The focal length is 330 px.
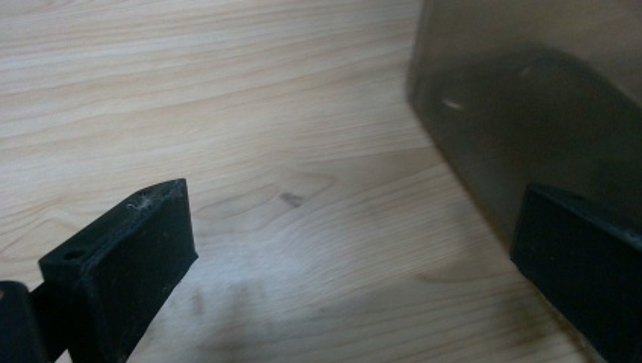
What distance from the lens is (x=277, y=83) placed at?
178 mm

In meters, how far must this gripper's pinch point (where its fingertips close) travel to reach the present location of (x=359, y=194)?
0.03

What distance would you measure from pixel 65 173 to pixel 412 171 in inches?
6.04

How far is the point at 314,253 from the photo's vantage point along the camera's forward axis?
0.13 meters

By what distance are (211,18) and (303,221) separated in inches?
6.00

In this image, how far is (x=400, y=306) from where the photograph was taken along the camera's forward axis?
11.9cm

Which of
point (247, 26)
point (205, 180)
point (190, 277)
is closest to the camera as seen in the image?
point (190, 277)

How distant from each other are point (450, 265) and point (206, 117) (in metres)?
0.13

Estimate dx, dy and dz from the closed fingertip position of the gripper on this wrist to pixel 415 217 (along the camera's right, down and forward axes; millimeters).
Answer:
(30, 7, 25)

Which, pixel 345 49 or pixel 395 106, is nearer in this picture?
pixel 395 106

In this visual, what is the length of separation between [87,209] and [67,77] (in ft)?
0.28

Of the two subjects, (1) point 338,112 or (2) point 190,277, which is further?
(1) point 338,112

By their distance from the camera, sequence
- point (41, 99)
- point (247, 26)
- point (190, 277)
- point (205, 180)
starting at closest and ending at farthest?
1. point (190, 277)
2. point (205, 180)
3. point (41, 99)
4. point (247, 26)

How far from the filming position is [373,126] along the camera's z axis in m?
0.17

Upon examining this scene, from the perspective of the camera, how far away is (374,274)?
12.5 centimetres

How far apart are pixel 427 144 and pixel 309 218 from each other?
7.0 cm

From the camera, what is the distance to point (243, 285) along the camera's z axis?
4.74 inches

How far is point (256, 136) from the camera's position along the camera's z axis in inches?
6.21

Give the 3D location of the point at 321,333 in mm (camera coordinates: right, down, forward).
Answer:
(0, 52, 113)

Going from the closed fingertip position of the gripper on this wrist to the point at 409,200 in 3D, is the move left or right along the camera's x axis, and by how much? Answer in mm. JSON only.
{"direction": "right", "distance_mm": 29}

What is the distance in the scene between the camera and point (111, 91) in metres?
0.17

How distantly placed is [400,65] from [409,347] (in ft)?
0.49

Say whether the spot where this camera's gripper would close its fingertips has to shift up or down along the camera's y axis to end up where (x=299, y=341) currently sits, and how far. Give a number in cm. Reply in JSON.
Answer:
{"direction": "down", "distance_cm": 4.7}

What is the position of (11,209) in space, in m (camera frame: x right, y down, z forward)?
(-0.125, 0.011, 0.132)

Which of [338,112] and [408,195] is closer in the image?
[408,195]

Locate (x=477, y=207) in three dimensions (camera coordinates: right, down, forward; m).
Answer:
(0.068, 0.011, 0.143)

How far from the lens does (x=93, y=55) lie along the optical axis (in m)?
0.18
